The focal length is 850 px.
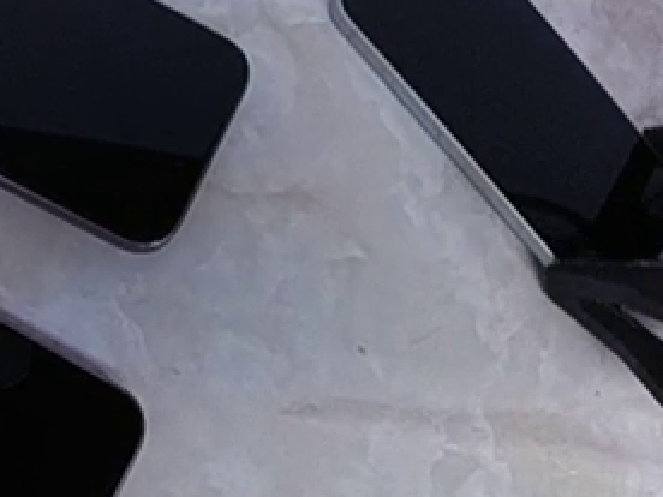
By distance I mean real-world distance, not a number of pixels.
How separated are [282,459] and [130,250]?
7.2 cm

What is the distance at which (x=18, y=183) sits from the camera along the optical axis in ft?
0.714

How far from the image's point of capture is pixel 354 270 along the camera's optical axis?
0.844 feet

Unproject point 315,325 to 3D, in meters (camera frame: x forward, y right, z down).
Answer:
(0.248, -0.005, 0.022)

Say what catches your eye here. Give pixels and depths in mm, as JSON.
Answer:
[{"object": "phone", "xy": [493, 85], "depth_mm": 288}, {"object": "table", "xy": [361, 394], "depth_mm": 249}]

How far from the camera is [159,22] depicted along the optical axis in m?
0.242

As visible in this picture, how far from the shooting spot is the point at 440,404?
25.8 cm

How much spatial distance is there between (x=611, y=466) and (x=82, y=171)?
7.79 inches

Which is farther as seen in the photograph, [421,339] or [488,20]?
[488,20]

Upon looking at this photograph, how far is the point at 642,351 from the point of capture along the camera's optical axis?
0.847ft

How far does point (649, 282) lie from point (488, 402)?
6.5cm

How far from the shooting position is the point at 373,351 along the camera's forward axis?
0.253 metres

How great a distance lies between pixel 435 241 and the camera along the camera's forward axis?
27.0 centimetres

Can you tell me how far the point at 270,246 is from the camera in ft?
0.815

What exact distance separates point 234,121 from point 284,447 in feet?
0.319

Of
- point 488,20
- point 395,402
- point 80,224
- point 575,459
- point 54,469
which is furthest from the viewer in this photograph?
point 488,20

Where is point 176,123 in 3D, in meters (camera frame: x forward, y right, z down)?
(0.238, -0.044, -0.035)

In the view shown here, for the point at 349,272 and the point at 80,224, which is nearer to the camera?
the point at 80,224
